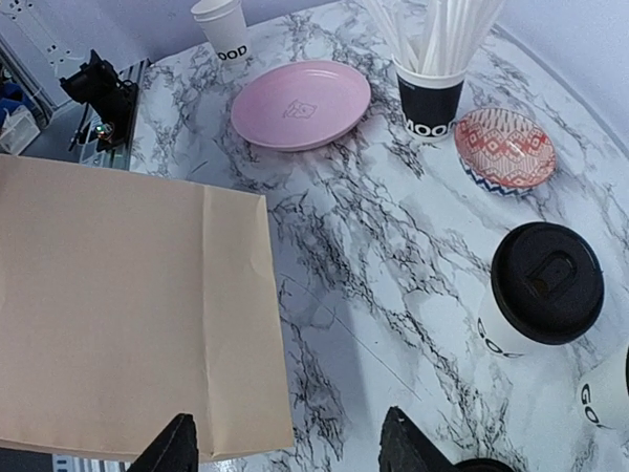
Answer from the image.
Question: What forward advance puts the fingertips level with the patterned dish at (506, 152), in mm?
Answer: About 314 mm, forward only.

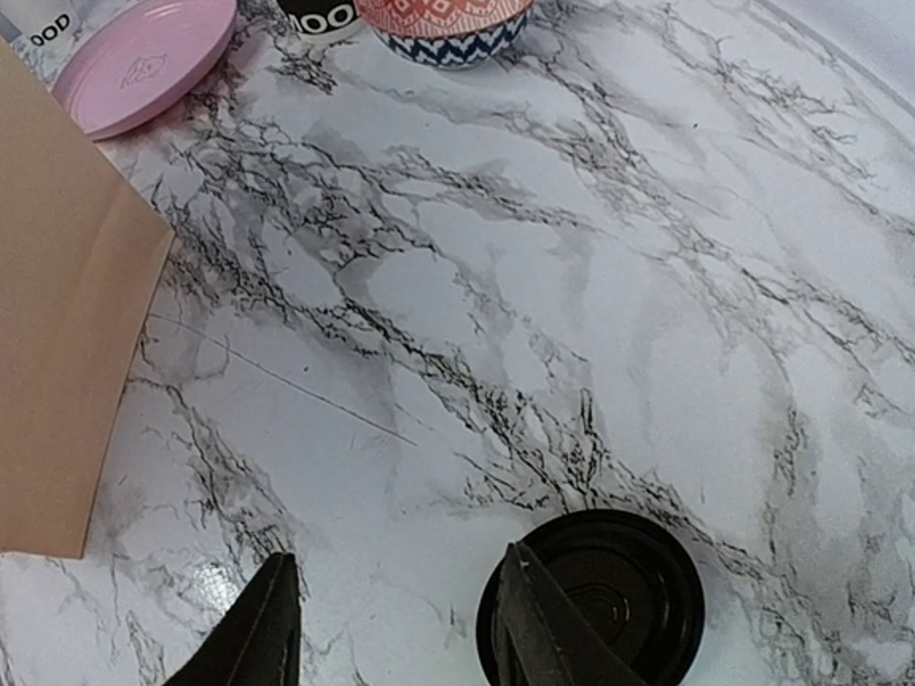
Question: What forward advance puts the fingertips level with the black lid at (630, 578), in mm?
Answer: About 56 mm, forward only.

